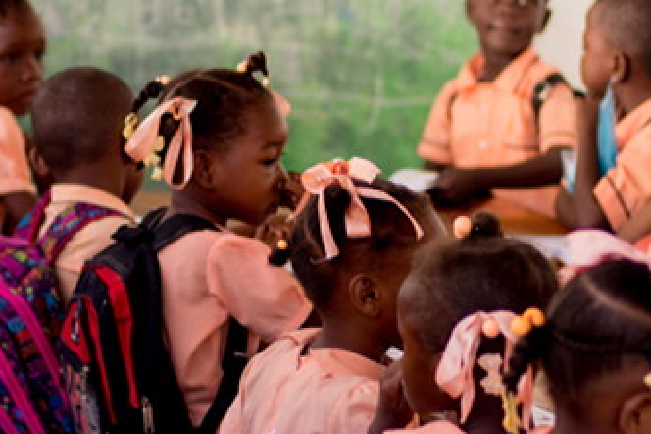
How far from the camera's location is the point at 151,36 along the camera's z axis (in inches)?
223

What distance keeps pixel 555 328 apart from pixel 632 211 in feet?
7.39

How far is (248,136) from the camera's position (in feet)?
9.93

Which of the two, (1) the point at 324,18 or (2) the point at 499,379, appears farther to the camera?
(1) the point at 324,18

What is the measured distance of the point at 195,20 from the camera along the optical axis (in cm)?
571

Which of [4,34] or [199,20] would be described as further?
[199,20]

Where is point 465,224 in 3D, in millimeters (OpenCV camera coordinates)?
(182, 10, 2326)

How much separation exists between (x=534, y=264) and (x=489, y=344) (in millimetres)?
165

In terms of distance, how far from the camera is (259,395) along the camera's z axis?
8.49 feet

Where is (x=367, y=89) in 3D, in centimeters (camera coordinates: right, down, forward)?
(14, -42, 594)

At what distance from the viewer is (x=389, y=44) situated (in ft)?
19.5

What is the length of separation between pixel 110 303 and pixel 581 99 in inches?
82.3

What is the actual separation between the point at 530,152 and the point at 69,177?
69.9 inches

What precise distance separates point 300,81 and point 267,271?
303cm

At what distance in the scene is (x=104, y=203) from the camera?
3403mm

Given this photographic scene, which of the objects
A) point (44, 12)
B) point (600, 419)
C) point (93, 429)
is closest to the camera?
point (600, 419)

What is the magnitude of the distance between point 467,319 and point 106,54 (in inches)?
145

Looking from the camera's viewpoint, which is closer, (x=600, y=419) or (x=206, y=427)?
(x=600, y=419)

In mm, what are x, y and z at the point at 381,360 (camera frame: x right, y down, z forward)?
(80, 206, 2572)

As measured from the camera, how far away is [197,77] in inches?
120

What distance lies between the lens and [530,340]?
200 centimetres

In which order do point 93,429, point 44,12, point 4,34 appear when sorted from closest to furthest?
point 93,429 → point 4,34 → point 44,12

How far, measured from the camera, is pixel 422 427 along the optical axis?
220cm
